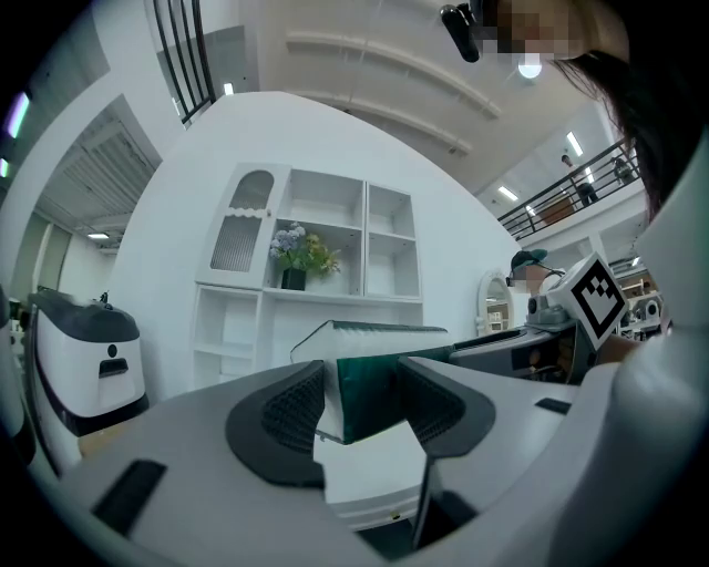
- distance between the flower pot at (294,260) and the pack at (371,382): 712 mm
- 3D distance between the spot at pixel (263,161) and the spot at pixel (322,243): 852 mm
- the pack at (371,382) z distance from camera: 92 mm
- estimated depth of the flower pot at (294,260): 724 mm
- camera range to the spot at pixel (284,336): 792 mm
